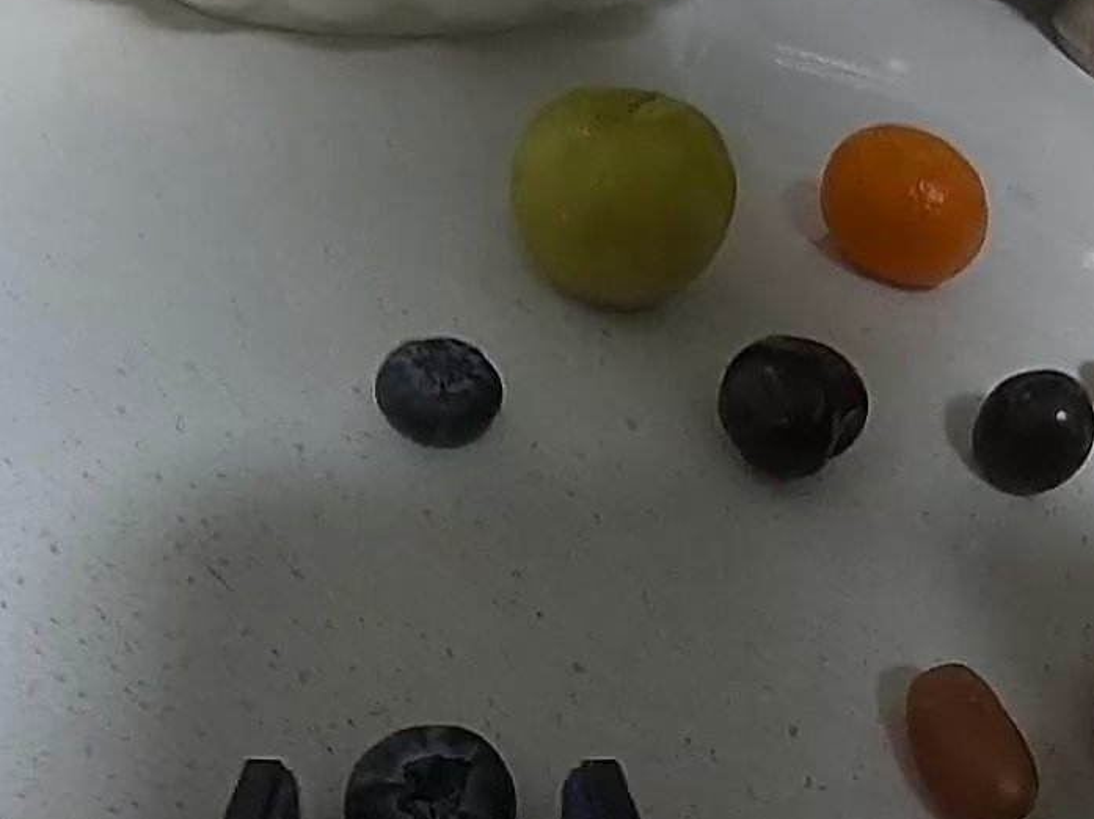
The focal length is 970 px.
Q1. Give the pixel coordinates of a reddish oval fruit. Write unknown for anything that's not in the picture.
A1. (972, 746)

Q2. Tell me the distance from the viewpoint to the green apple. Use a full sentence. Write unknown for anything that's not in the picture.
A2. The camera sees the green apple at a depth of 0.174m.

Q3. the depth at the blueberry @ (438, 393)? Tell me briefly. Write unknown for anything that's not in the picture.
A3. The camera is separated from the blueberry @ (438, 393) by 0.168m.

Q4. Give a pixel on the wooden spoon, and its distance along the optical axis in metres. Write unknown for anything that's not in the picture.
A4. unknown

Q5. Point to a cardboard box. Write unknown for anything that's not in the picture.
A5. unknown

